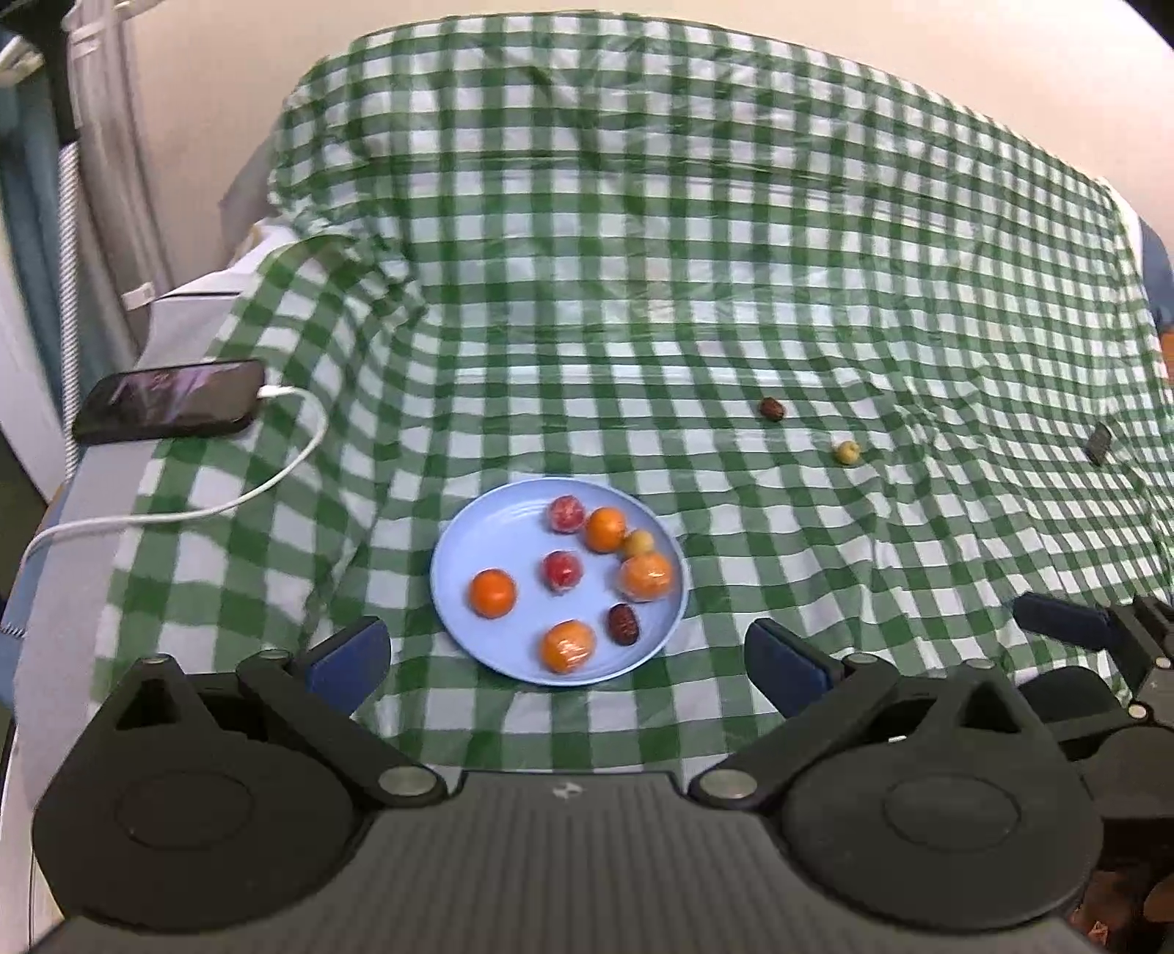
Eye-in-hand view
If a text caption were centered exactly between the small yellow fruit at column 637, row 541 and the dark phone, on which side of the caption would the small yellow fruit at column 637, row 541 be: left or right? right
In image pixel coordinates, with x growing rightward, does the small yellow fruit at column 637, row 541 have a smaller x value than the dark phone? no
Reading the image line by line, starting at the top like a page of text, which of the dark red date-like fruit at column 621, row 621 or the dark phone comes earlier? the dark phone
